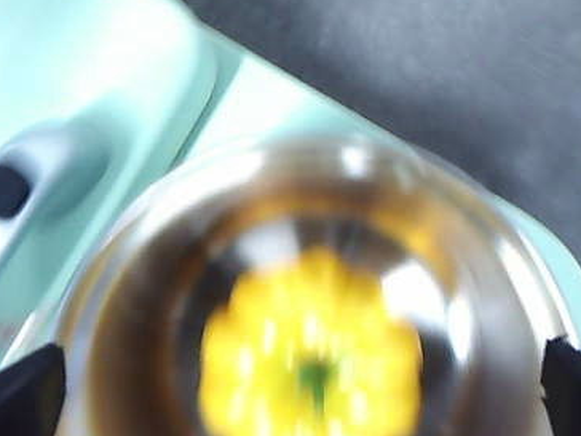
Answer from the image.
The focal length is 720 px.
Query: Depth reading at the pumpkin seen at (x=310, y=374)?
Result: roughly 9.3 in
Query: Distance of pixel (x=372, y=264) from camera < 5.3 in?
Result: no
Query: the depth at pixel (x=58, y=221)?
Result: roughly 9.8 in
Query: Compare the depth of pixel (x=174, y=174) and pixel (x=3, y=61). Which is farther?
Result: pixel (x=3, y=61)
Query: Tell me how far it is between pixel (x=219, y=297) and the pumpkin seen at (x=310, y=374).
Result: roughly 1.6 in
Query: i need the depth for pixel (x=219, y=297)
Result: roughly 9.8 in
